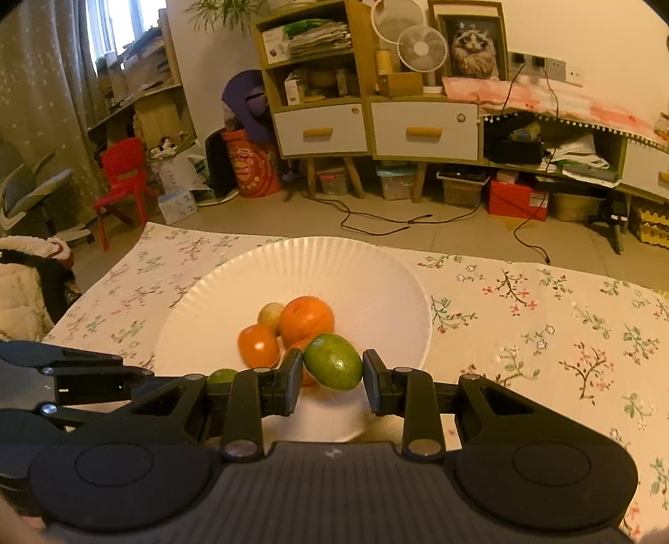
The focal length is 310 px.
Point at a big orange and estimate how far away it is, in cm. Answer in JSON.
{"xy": [305, 316], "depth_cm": 22.0}
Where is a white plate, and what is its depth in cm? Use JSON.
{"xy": [379, 304], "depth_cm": 23.5}
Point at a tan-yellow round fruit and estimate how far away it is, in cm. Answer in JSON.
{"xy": [270, 312], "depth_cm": 24.4}
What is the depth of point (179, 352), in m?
0.216
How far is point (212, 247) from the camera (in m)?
0.397
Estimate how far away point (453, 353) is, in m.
0.213
